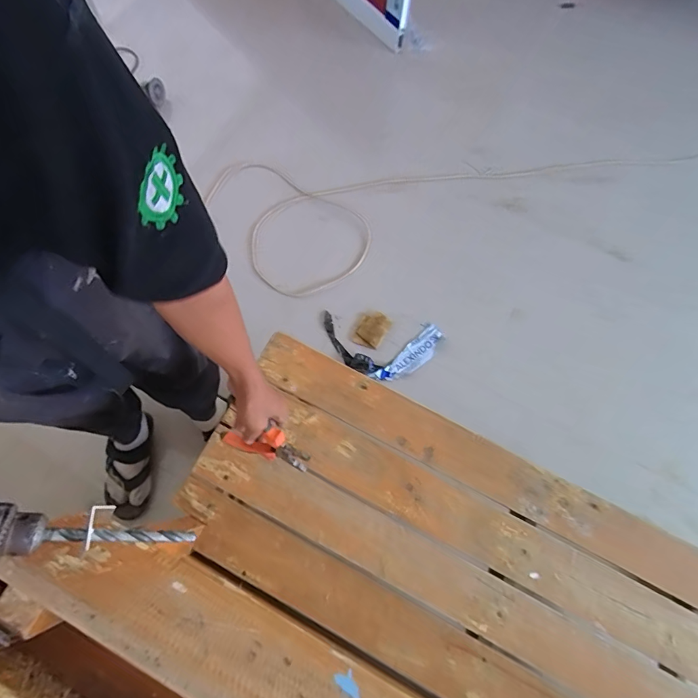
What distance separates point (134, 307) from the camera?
0.598 metres

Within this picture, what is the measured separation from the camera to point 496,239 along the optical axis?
135.3 cm

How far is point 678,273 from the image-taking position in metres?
1.287

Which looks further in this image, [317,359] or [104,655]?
[317,359]

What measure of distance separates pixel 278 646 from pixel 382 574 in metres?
0.318

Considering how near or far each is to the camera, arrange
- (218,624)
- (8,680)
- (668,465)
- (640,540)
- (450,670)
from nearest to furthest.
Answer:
(8,680) < (218,624) < (450,670) < (640,540) < (668,465)

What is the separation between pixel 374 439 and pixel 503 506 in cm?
24.5

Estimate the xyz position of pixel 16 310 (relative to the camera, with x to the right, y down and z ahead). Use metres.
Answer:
(-0.354, -0.041, 0.443)

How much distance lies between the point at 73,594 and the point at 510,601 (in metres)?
0.622

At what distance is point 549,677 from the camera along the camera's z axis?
2.091ft

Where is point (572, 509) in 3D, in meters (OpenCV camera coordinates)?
(0.381, 0.273, 0.709)

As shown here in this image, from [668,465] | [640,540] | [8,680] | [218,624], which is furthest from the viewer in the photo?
[668,465]

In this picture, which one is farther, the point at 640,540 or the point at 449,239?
the point at 449,239

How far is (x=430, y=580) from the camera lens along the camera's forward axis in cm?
67.0

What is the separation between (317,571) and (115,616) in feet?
1.341

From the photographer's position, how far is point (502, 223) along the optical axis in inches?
52.74

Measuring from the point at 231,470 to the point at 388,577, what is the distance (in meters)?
0.311

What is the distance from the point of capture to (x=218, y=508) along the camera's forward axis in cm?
68.9

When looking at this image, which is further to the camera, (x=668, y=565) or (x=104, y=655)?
(x=668, y=565)

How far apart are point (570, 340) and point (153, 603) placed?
52.26 inches

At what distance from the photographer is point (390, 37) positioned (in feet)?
4.865

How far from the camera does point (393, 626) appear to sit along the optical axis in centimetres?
64.8

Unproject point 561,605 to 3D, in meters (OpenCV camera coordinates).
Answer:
(0.341, 0.412, 0.668)
